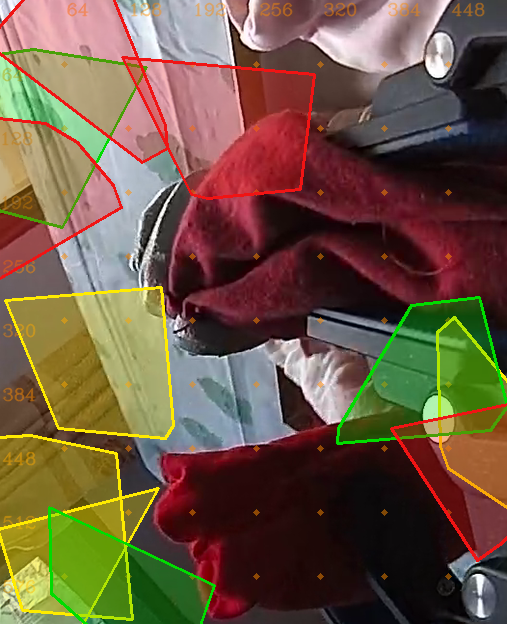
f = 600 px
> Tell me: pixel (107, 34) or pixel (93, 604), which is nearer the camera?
Pixel (107, 34).
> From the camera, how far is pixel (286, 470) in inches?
6.7 inches.
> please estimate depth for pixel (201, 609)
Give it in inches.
55.2 inches.
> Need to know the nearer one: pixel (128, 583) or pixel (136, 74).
Pixel (136, 74).
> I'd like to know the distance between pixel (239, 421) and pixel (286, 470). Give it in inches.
13.3 inches.
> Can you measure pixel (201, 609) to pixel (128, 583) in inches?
10.0 inches.
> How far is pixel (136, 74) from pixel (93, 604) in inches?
52.3 inches.
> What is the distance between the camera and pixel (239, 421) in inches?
19.9 inches.
